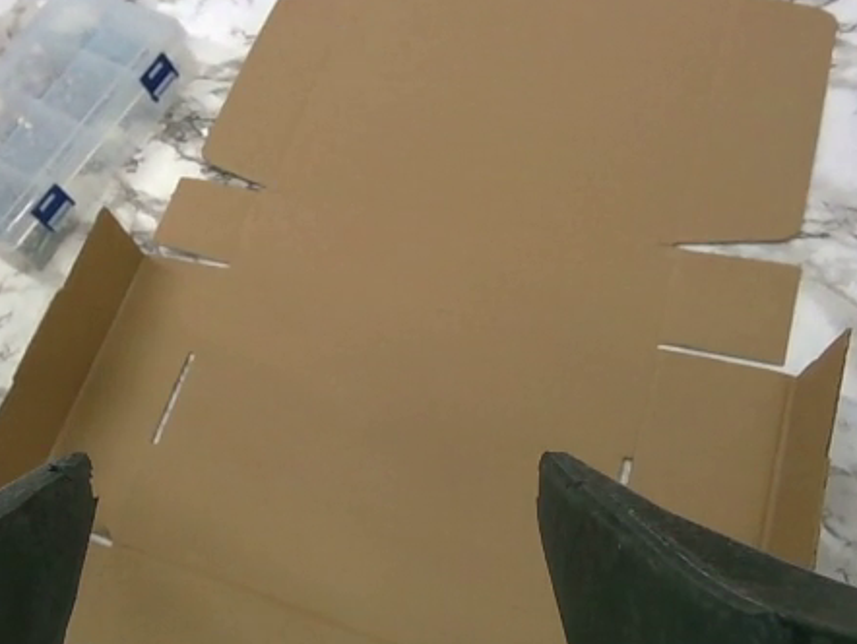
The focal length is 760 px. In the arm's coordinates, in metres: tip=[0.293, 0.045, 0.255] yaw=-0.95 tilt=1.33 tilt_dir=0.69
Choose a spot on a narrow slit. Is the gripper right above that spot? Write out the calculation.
Narrow slit: at (187, 365)
Where the gripper would land: (471, 625)
Gap right in the image ≈ -0.160 m
Gap up in the image ≈ 0.159 m
Image right, in the arm's axes = (cos(yaw), sin(yaw)) = (cos(-0.95), sin(-0.95)) = (0.582, -0.813)
Image up, in the arm's axes = (-sin(yaw), cos(yaw)) = (0.813, 0.582)
Move = gap right · image right + gap up · image up = -0.160 · (0.582, -0.813) + 0.159 · (0.813, 0.582) = (0.036, 0.223) m
Goal = tip + move = (0.293, 0.045) + (0.036, 0.223) = (0.329, 0.268) m
Distance to move = √(0.036² + 0.223²) = 0.226 m
Lined up (within 0.02 m)? 0.226 ≥ 0.02, so no
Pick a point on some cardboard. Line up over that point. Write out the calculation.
Cardboard: at (483, 134)
Where the gripper would land: (471, 625)
Gap right in the image ≈ 0.032 m
Gap up in the image ≈ 0.288 m
Image right, in the arm's axes = (cos(yaw), sin(yaw)) = (cos(-0.95), sin(-0.95)) = (0.582, -0.813)
Image up, in the arm's axes = (-sin(yaw), cos(yaw)) = (0.813, 0.582)
Move = gap right · image right + gap up · image up = 0.032 · (0.582, -0.813) + 0.288 · (0.813, 0.582) = (0.253, 0.142) m
Goal = tip + move = (0.293, 0.045) + (0.253, 0.142) = (0.546, 0.187) m
Distance to move = √(0.253² + 0.142²) = 0.290 m
Already lined up (within 0.02 m)? 0.290 ≥ 0.02, so no
